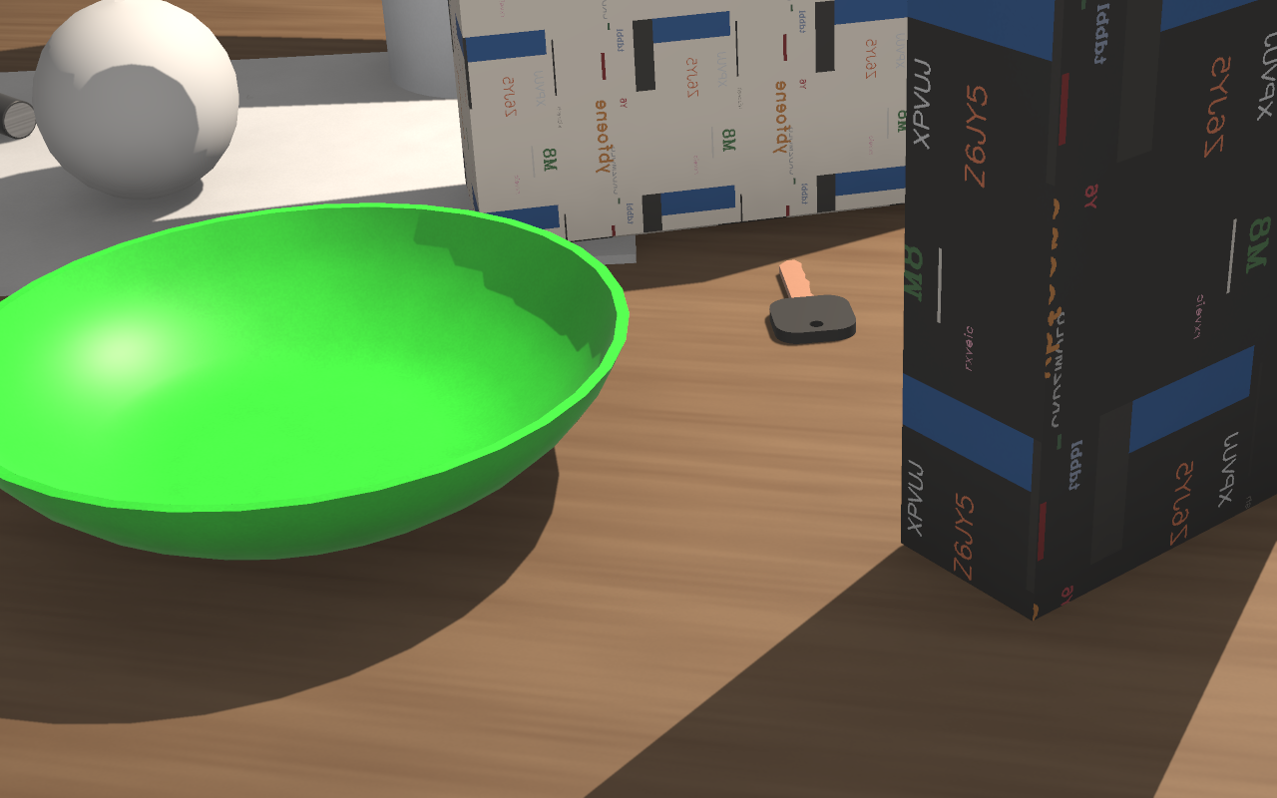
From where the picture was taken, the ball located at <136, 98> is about 628 mm away.
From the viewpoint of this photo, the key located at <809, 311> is 566 mm away.
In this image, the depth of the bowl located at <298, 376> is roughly 545 mm.
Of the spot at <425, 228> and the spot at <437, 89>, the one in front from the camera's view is the spot at <425, 228>.
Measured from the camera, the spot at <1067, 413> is 411 mm away.
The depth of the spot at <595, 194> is 613 mm.
